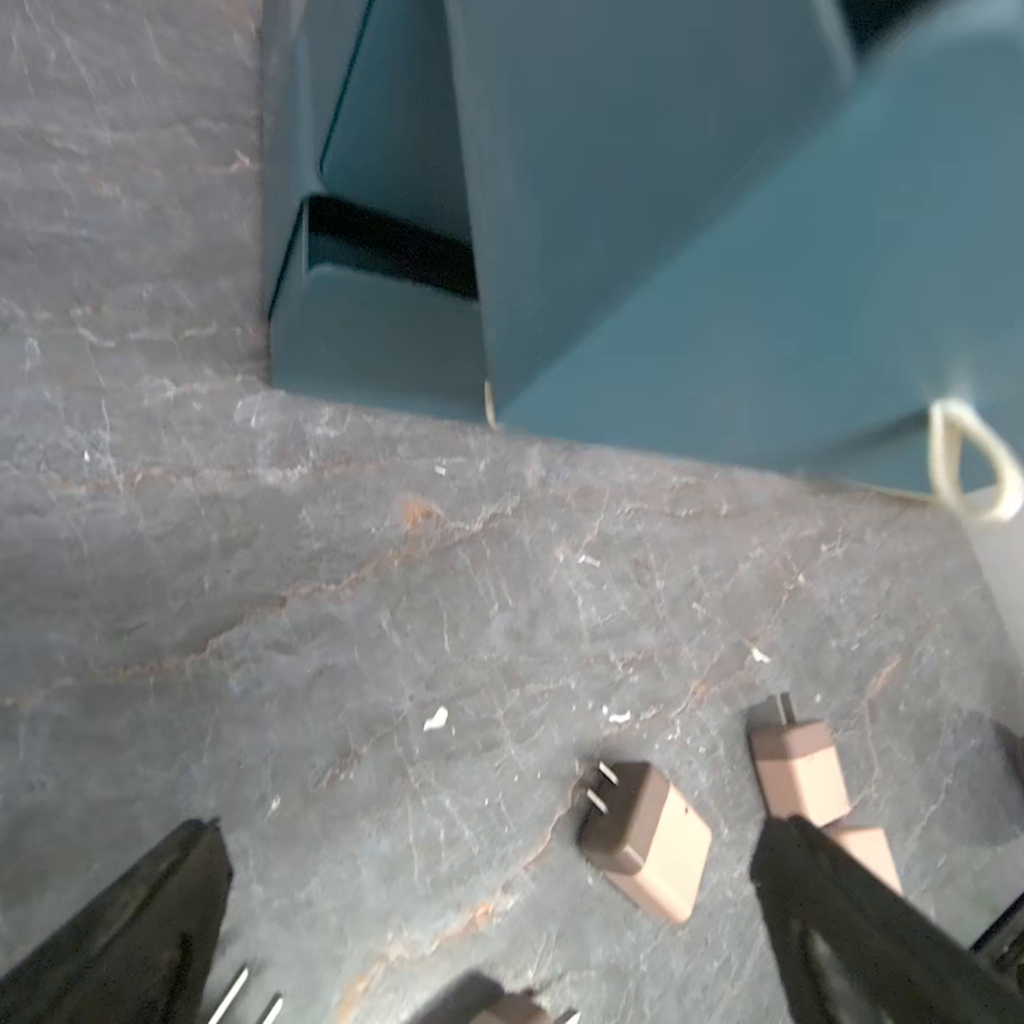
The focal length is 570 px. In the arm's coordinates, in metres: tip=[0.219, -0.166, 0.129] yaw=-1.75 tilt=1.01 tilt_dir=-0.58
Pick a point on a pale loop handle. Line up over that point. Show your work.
Pale loop handle: pixel (953, 421)
Where the gripper would land: (290, 819)
Error right in the picture ≈ 0.066 m
Error up in the picture ≈ 0.067 m
Picture right, in the arm's axes = (cos(yaw), sin(yaw)) = (cos(-1.75), sin(-1.75)) = (-0.178, -0.984)
Picture up, in the arm's axes = (-sin(yaw), cos(yaw)) = (0.984, -0.178)
Move = error right × picture right + error up × picture up = 0.066 × (-0.178, -0.984) + 0.067 × (0.984, -0.178) = (0.054, -0.077) m
New position = tip + move = (0.219, -0.166) + (0.054, -0.077) = (0.273, -0.243) m
Distance to move = √(0.054² + (-0.077)²) = 0.094 m
Lined up to begin with (within 0.02 m)? 0.094 ≥ 0.02, so no
